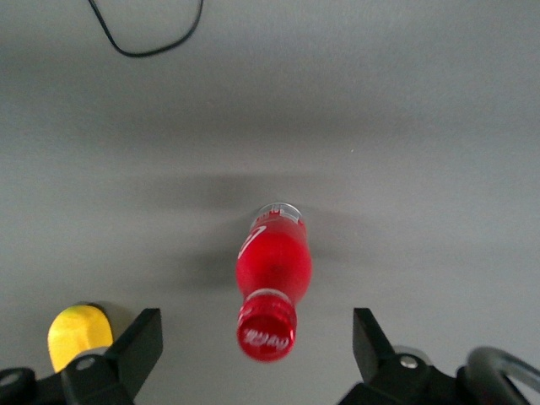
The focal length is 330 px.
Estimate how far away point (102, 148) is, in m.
0.31
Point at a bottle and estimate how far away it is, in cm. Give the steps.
Pixel: (274, 257)
Endpoints: (237, 282), (309, 282)
Apparent size = 309 - 237 = 72 px
Real size ≈ 4.5 cm
Depth = focal length * real size / apparent size = 330 * 4.5 / 72 = 20.6 cm
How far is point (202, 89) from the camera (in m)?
0.30
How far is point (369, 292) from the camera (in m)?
0.33
